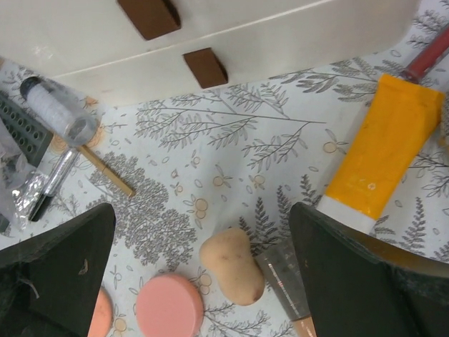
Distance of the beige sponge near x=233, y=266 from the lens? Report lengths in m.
0.208 meters from the camera.
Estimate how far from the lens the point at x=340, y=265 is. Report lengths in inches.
Maybe 3.8 inches.
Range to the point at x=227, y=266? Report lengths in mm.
Estimated at 208 millimeters.
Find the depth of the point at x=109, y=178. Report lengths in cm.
The camera is 28.2 centimeters from the point at x=109, y=178.
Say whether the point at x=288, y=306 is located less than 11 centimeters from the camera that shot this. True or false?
false
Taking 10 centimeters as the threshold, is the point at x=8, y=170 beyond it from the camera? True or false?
true
